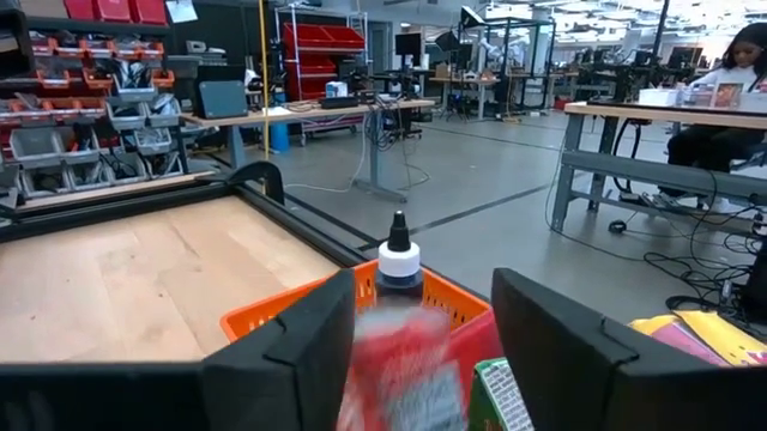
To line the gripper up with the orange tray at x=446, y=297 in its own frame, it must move 10.4 centimetres down.
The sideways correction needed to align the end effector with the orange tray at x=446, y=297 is 3.6 centimetres right.
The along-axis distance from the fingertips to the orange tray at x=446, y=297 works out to 15.9 centimetres.
